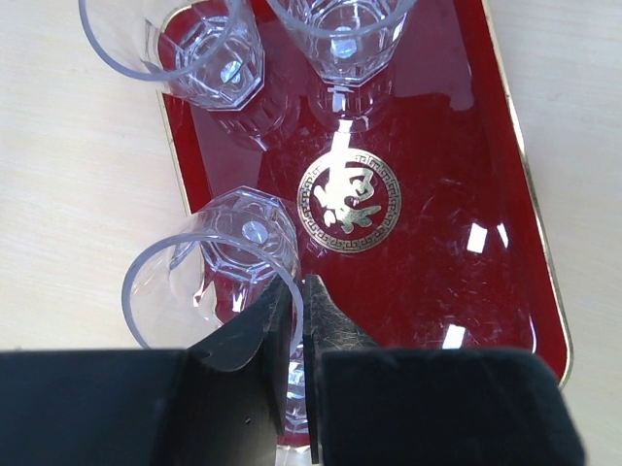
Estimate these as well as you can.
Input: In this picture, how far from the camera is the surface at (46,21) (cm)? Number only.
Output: 22.3
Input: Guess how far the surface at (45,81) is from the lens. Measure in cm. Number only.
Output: 22.4
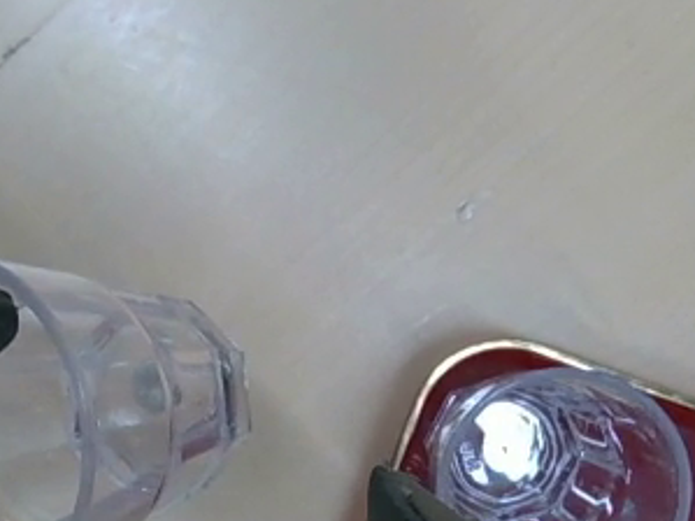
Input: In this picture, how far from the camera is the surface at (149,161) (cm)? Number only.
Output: 30.3
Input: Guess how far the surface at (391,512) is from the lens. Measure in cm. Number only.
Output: 12.9
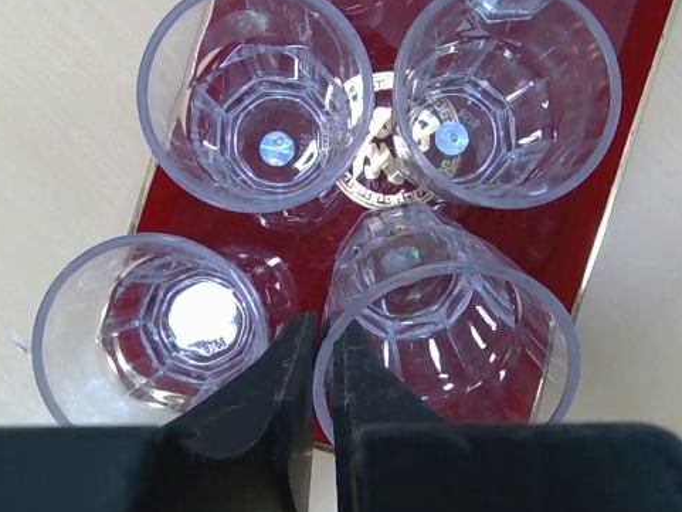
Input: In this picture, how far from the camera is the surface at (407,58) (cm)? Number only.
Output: 15.6
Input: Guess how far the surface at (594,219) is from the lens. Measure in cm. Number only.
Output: 21.1
